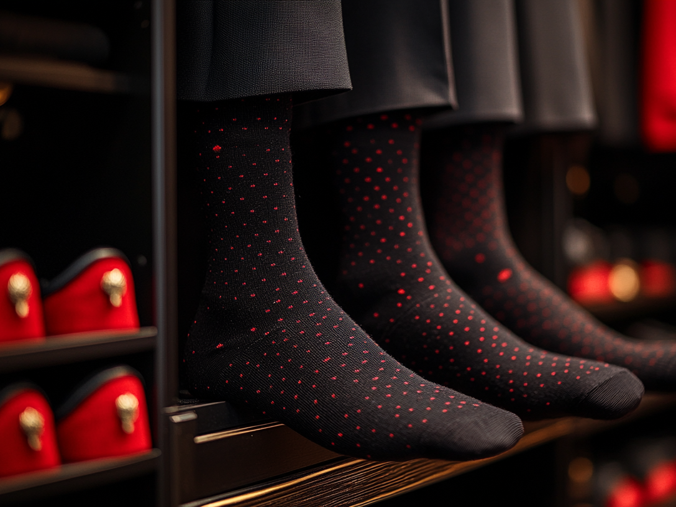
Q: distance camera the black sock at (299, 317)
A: 68 centimetres
